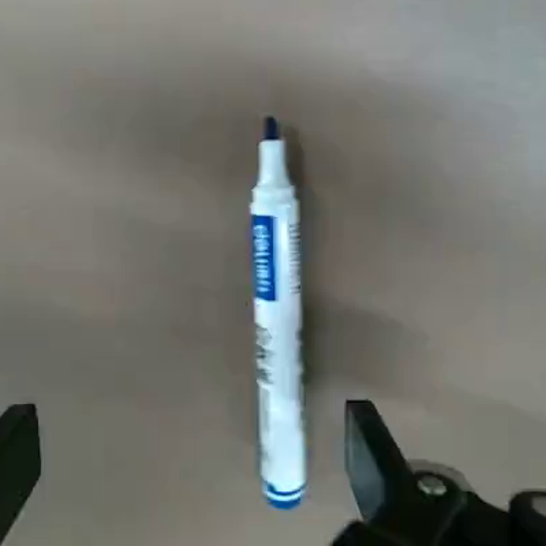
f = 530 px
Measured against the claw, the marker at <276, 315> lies right.
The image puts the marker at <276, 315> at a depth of 0.175 m.
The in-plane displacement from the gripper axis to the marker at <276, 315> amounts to 0.025 m to the right and 0.021 m up.
